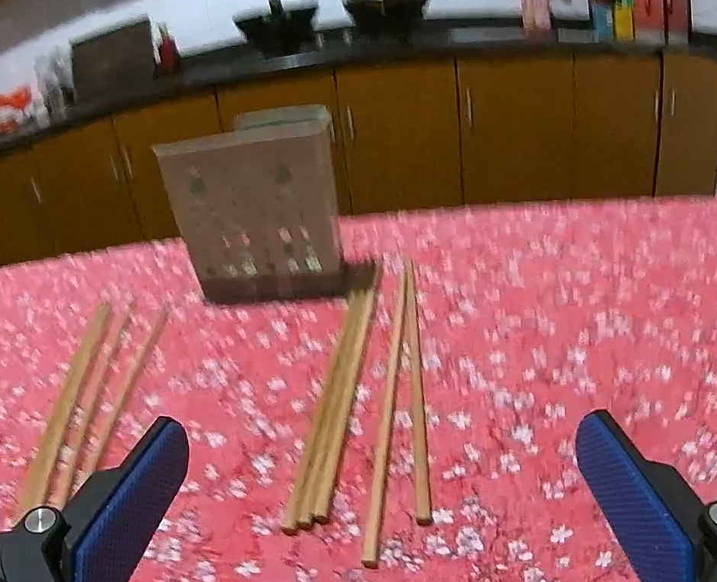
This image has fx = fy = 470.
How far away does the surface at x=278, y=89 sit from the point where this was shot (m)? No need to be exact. Around 1.33 m
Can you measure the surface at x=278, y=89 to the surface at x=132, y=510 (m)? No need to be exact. Around 1.43 m
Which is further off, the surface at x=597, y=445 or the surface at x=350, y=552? The surface at x=350, y=552
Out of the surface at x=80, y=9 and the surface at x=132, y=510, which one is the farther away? The surface at x=80, y=9
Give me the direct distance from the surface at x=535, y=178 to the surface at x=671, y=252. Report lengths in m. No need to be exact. Around 1.22 m
